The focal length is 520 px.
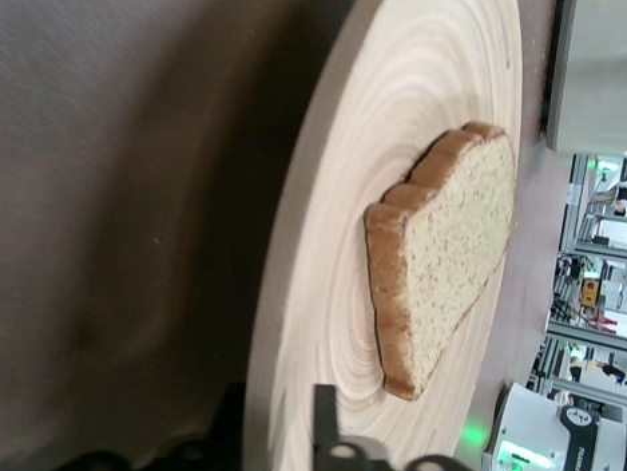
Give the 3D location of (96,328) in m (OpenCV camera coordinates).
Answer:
(-0.055, 0.024, 0.132)

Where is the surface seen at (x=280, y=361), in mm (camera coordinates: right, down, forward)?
(-8, 29, 119)

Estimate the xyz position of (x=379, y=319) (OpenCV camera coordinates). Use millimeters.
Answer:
(31, 40, 245)

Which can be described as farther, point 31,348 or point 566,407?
point 566,407

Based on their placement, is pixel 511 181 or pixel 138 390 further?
pixel 511 181

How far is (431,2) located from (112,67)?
0.128 meters

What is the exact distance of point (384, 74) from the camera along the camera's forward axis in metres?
0.188

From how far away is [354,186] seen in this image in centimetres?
19.9

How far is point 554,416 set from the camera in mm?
832

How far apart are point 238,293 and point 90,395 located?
6.0 cm

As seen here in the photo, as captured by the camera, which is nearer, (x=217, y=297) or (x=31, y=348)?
(x=31, y=348)

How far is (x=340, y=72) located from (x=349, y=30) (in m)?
0.015

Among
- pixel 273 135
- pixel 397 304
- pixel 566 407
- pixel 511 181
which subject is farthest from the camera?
pixel 566 407

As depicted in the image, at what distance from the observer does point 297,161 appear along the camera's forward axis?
0.122 metres

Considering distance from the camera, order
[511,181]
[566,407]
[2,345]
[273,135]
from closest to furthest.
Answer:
1. [2,345]
2. [273,135]
3. [511,181]
4. [566,407]

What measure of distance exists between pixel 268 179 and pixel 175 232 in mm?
45

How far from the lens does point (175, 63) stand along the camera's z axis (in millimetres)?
140

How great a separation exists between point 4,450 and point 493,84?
288 mm

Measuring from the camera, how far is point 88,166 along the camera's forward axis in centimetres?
12.2

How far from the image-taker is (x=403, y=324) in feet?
0.791

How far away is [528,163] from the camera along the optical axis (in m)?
0.709

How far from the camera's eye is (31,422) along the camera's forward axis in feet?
0.392

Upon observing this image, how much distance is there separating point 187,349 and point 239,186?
5.5cm
